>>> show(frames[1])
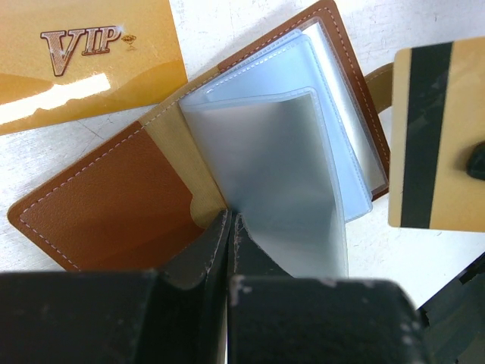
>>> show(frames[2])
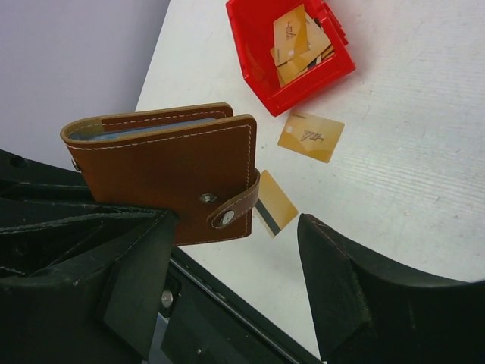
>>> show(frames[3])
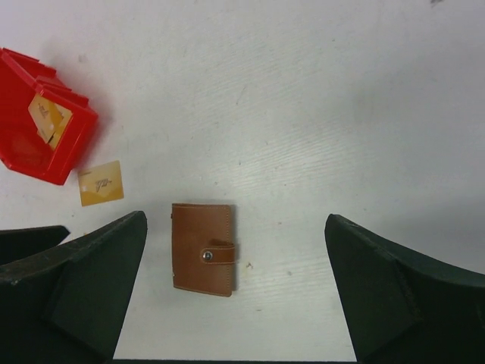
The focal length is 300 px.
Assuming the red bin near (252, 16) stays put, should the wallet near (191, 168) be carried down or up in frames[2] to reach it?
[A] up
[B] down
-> A
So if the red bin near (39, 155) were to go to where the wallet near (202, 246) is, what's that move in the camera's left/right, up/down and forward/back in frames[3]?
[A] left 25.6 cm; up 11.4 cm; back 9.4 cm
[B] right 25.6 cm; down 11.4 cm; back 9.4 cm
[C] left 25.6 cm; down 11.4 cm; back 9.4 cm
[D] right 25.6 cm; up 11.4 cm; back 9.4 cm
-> B
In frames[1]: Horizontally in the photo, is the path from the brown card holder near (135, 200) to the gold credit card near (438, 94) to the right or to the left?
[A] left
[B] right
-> B
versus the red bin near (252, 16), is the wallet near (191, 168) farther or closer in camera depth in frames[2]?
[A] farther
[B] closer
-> B
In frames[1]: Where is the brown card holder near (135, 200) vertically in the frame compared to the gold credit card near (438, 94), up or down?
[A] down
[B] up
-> A
